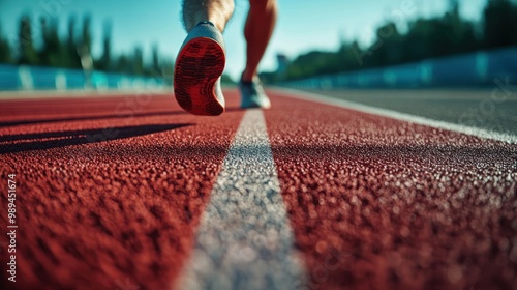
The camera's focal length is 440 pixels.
Would you say the running shoe seen at (x=201, y=70) or the spot at (x=191, y=241) is farther from the camera?
=> running shoe seen at (x=201, y=70)
Looking at this photo, what's the depth of the spot at (x=254, y=95) (feet)? Roughly is fine. Just the number.
=> 5
Estimate the distance that separates the spot at (x=375, y=237) and the running shoe seen at (x=201, y=70). (Unit: feet) Roughly is fine. Just the number.
=> 2
How far would I have to move to get from the spot at (x=254, y=95) to the spot at (x=191, y=241) in a straight line (feet)? Roughly is fine. Just the number.
=> 2
Range to the spot at (x=375, y=237) (feet)? Roughly is fine. Just the number.
=> 4
